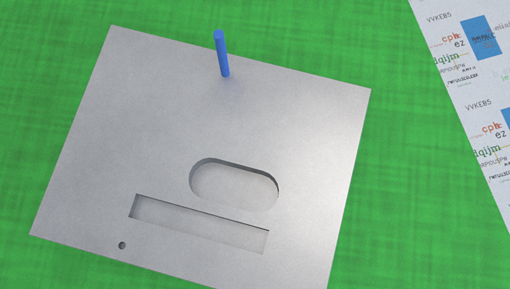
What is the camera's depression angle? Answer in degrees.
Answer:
75°
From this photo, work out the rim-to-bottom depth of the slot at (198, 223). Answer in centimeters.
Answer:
1 cm
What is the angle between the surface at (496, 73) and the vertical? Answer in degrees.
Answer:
90°
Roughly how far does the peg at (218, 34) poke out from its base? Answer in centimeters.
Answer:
6 cm
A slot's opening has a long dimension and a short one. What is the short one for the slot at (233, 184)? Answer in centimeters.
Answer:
3 cm
